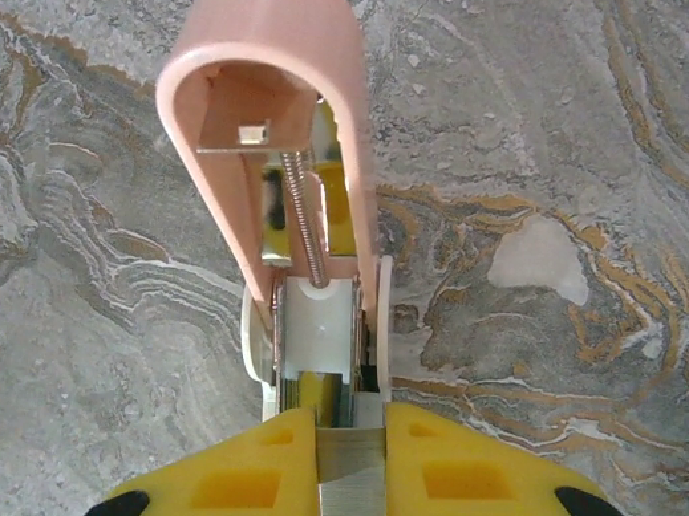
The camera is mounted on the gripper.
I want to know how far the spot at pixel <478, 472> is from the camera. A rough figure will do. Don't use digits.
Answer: Seven centimetres
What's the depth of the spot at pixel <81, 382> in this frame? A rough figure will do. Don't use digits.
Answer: Thirteen centimetres
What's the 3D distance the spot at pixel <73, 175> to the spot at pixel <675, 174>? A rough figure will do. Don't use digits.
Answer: Fourteen centimetres
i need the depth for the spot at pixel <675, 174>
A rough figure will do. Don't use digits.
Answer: Eleven centimetres
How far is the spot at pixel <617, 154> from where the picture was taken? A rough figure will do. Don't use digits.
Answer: Eleven centimetres
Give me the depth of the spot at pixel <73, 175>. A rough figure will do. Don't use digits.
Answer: Thirteen centimetres
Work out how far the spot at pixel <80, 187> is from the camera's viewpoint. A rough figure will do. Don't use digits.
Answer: Thirteen centimetres
